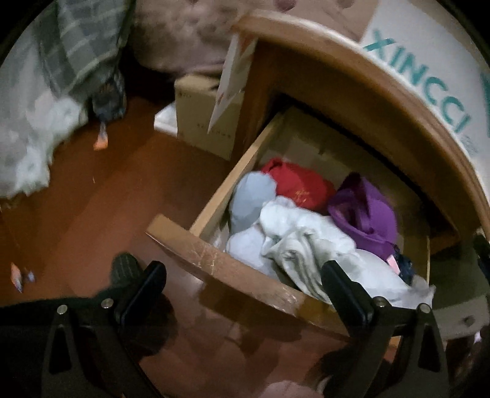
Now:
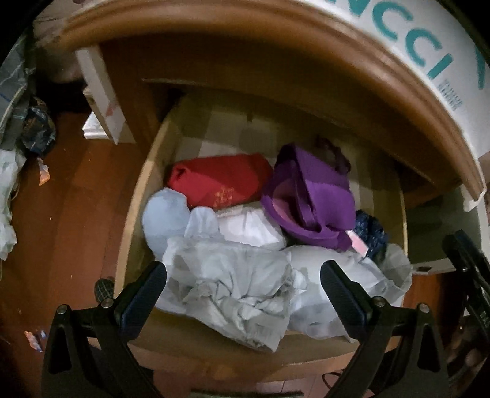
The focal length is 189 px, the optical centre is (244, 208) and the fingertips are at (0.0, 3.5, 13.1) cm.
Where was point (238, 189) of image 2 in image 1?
[311, 195]
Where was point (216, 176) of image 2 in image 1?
[301, 178]
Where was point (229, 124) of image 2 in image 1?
[304, 151]
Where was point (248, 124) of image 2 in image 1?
[319, 156]
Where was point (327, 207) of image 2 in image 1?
[380, 219]
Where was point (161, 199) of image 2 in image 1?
[260, 176]
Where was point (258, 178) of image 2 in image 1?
[326, 193]
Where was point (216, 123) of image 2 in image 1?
[294, 147]
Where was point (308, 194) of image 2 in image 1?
[367, 206]
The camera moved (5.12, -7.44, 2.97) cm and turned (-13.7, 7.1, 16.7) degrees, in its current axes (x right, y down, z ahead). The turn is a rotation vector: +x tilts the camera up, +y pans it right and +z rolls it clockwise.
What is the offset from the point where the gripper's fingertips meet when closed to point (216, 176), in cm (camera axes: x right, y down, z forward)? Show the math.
In image 1: (301, 178)
Lens distortion: small
Without the rotation = (301, 178) rotated by (13.7, -7.1, -16.7) degrees = (262, 118)
Parallax in y = 118 − 176 = -58 px
Pixels from centre = 118 − 208 = -90 px
Depth = (focal length × move down − pixels from centre × move ahead) ÷ parallax = (189 × (-7.44) − (-90) × 2.97) ÷ (-58) = (-1406.16 − (-267.3)) ÷ (-58) = -1138.86 ÷ (-58) = 19.6 cm
Right of the camera = (x − centre x) × depth ÷ focal length = (216 − 244) × 19.6 ÷ 189 = -2.9 cm
Down from the camera = (y − centre y) × depth ÷ focal length = (176 − 208) × 19.6 ÷ 189 = -3.3 cm
Offset = (right, down, depth) − fingertips = (-2.9, -3.3, 19.6) − (0.0, 3.5, 13.1) = (-2.9, -6.8, 6.5) cm
Between the fingers? no
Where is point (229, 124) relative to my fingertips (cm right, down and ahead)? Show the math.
In image 1: (304, 151)
Lens distortion: small
Without the rotation = (304, 151) rotated by (13.7, -7.1, -16.7) degrees = (258, 86)
Parallax in y = 86 − 124 = -38 px
Pixels from centre = 86 − 208 = -122 px
Depth = (focal length × move down − pixels from centre × move ahead) ÷ parallax = (189 × (-7.44) − (-122) × 2.97) ÷ (-38) = (-1406.16 − (-362.34)) ÷ (-38) = -1043.82 ÷ (-38) = 27.5 cm
Right of the camera ≈ -2.4 cm
Down from the camera ≈ -13.2 cm
Offset = (right, down, depth) − fingertips = (-2.4, -13.2, 27.5) − (0.0, 3.5, 13.1) = (-2.4, -16.7, 14.4) cm
Between the fingers? no
